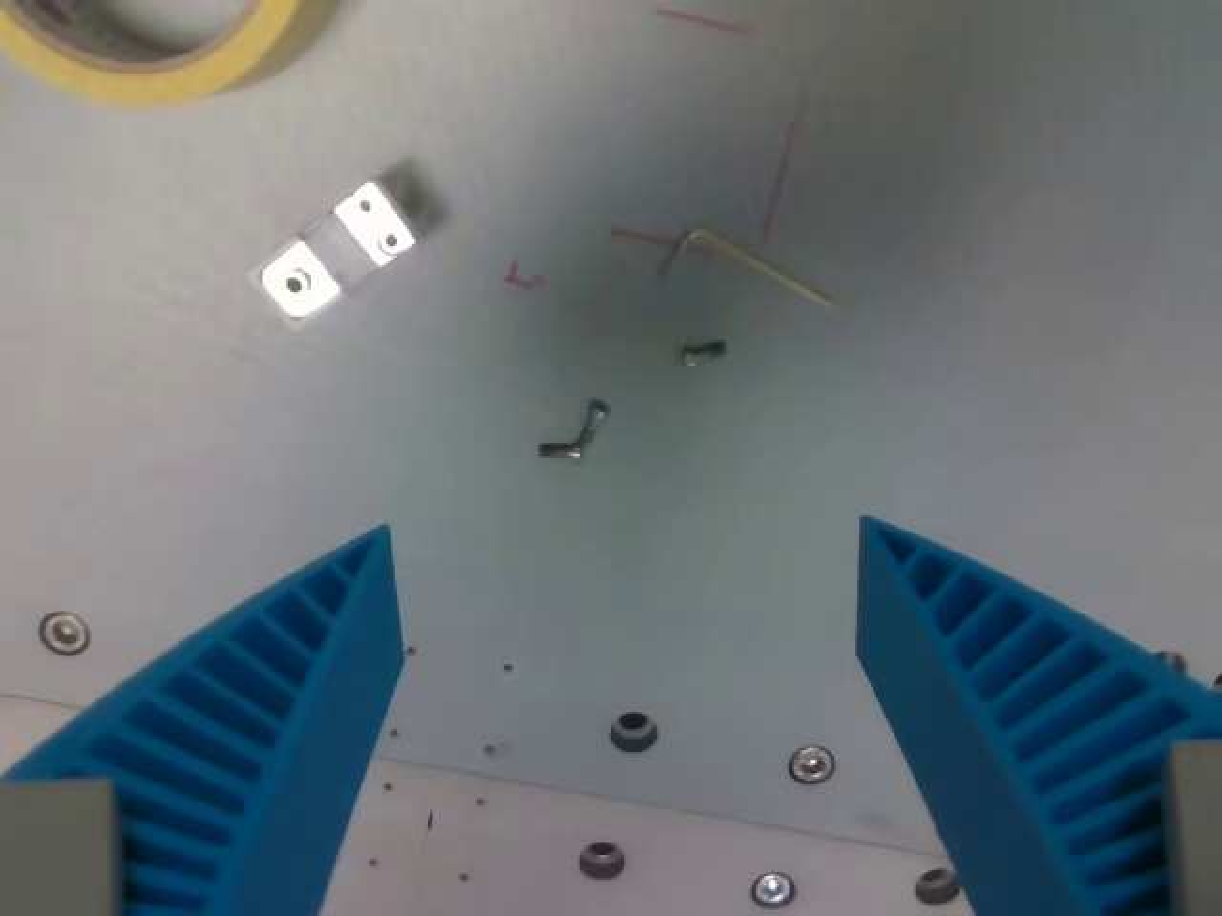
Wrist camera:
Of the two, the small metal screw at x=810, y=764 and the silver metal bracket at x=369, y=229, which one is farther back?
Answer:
small metal screw
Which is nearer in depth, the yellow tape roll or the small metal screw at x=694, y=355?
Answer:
yellow tape roll
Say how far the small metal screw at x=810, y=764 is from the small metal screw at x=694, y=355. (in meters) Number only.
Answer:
0.170
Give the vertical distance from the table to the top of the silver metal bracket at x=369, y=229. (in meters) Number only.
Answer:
0.030
